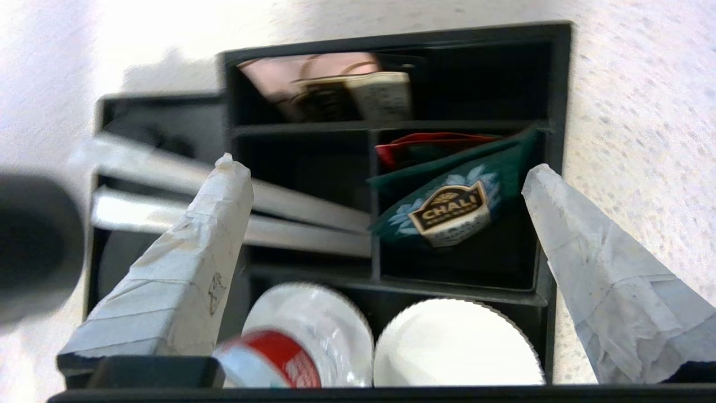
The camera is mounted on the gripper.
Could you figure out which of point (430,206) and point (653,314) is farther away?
point (430,206)
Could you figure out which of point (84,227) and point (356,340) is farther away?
point (84,227)
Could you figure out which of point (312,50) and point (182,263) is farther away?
point (312,50)
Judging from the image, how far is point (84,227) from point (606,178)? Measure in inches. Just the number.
16.4
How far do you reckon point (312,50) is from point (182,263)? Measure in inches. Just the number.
5.5
